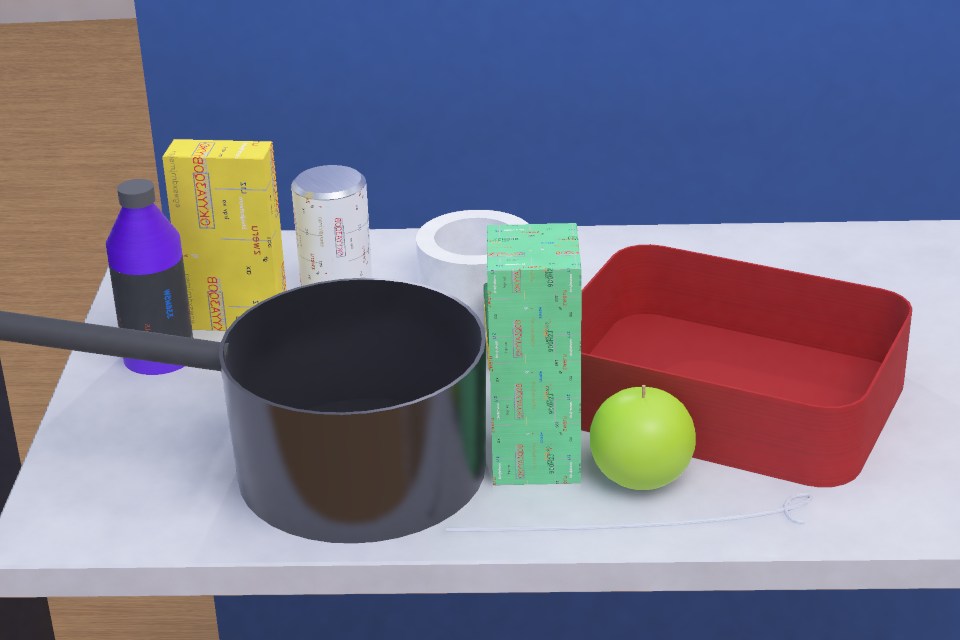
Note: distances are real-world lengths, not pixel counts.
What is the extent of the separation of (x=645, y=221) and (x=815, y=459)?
68.7 cm

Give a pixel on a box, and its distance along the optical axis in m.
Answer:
[535, 353], 1.259 m

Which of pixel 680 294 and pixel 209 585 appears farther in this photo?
pixel 680 294

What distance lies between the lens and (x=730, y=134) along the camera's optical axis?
6.192 ft

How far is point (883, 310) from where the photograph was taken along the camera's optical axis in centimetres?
143.0

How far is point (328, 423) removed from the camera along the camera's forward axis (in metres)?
1.206

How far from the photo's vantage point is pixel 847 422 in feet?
4.196

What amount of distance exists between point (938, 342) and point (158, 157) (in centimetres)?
89.1

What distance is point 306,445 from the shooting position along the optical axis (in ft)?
4.004

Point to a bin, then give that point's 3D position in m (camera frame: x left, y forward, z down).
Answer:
(751, 351), at (-0.233, 1.475, 0.027)

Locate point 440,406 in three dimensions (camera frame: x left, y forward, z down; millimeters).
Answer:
(28, 1229, 62)

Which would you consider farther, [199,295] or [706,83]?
[706,83]

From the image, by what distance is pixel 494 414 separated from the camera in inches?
50.64

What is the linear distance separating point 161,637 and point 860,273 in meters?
1.277

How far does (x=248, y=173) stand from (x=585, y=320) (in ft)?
1.021

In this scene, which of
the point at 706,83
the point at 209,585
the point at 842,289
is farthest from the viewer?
the point at 706,83

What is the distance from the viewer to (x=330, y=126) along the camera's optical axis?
1891 mm

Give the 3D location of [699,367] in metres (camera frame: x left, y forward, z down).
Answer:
(-0.186, 1.455, 0.040)

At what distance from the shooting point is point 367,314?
1386 millimetres
